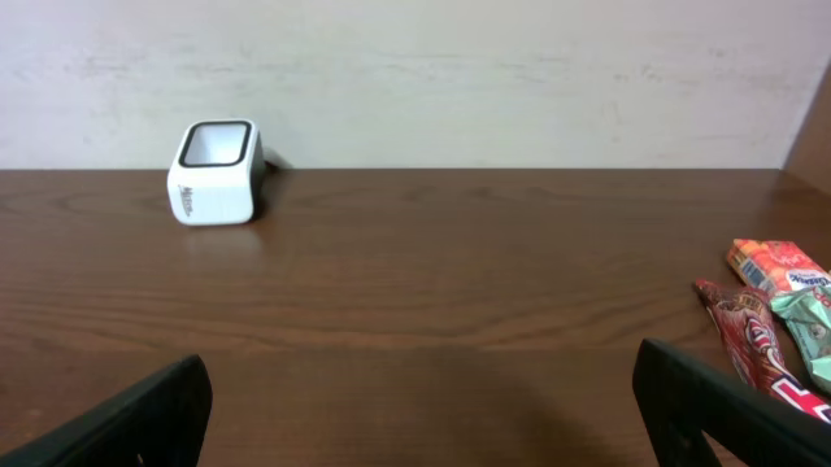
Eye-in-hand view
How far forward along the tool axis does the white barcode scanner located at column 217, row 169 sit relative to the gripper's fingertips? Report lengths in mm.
370 millimeters.

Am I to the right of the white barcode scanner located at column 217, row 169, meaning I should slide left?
yes

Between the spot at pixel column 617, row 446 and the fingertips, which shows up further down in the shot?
The spot at pixel column 617, row 446 is further down in the shot.

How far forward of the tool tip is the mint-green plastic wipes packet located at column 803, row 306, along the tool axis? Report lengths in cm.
Something like 20.4 centimeters.

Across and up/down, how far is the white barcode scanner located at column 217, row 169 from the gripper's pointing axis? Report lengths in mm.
Aligning the claw with the white barcode scanner located at column 217, row 169 in gripper coordinates takes 214 millimeters to the left and 56 millimeters down.

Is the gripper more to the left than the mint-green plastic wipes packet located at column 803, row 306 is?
yes

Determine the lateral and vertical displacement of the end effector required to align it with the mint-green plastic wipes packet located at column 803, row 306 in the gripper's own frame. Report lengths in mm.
Move 305 millimeters to the right and 118 millimeters down.

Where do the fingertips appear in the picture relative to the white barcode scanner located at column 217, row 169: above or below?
The fingertips appear below the white barcode scanner located at column 217, row 169 in the picture.

